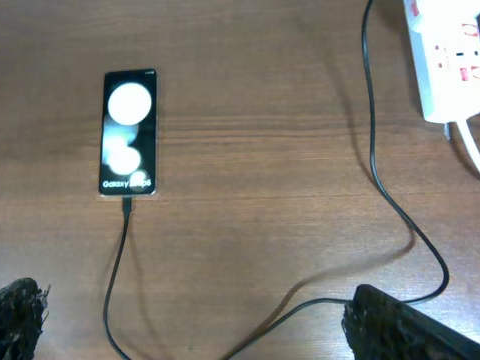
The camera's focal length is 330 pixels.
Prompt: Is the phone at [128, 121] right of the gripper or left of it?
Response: Left!

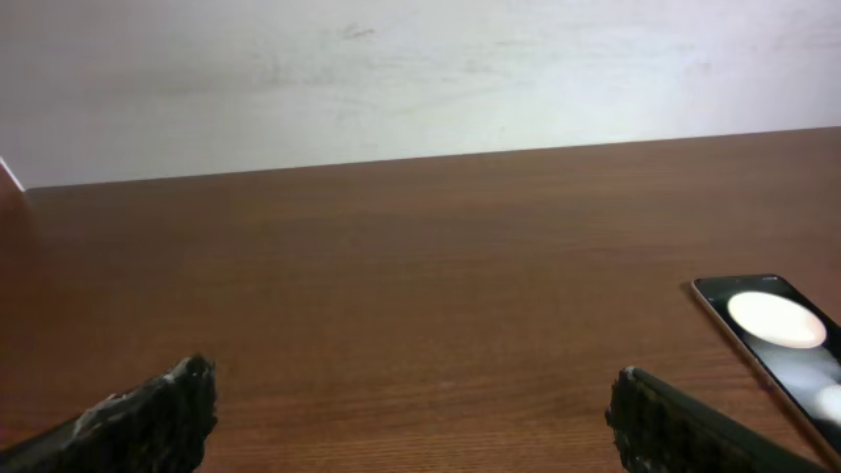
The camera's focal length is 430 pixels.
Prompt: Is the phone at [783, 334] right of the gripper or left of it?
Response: Right!

